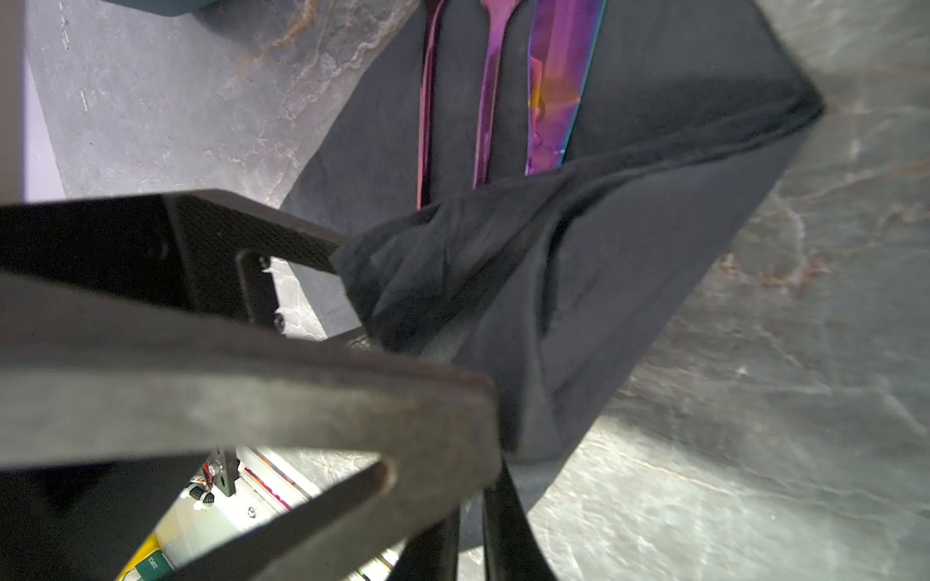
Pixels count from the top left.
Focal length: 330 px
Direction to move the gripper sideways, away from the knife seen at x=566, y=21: left.
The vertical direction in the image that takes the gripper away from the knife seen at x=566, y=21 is down.
